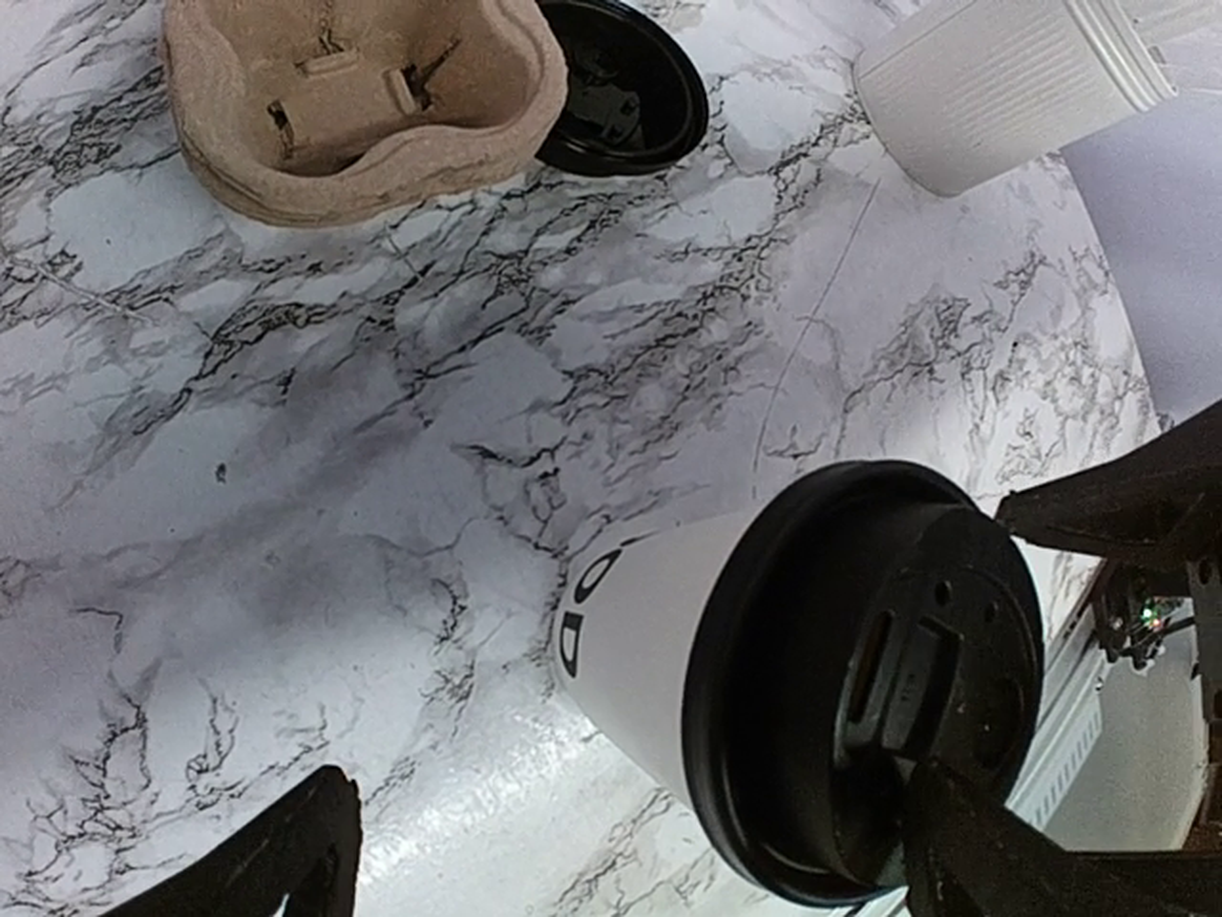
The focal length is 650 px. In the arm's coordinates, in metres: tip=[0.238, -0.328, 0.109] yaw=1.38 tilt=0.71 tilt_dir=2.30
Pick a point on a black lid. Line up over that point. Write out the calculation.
Black lid: pixel (867, 648)
Where the gripper would land: (473, 687)
Error right in the picture ≈ 0.029 m
Error up in the picture ≈ 0.026 m
Picture right, in the arm's axes = (cos(yaw), sin(yaw)) = (cos(1.38), sin(1.38)) = (0.190, 0.982)
Picture up, in the arm's axes = (-sin(yaw), cos(yaw)) = (-0.982, 0.190)
Move = error right × picture right + error up × picture up = 0.029 × (0.190, 0.982) + 0.026 × (-0.982, 0.190) = (-0.020, 0.033) m
New position = tip + move = (0.238, -0.328) + (-0.020, 0.033) = (0.218, -0.295) m
Distance to move = √((-0.020)² + 0.033²) = 0.039 m
Lined up already (within 0.02 m)? 0.039 ≥ 0.02, so no
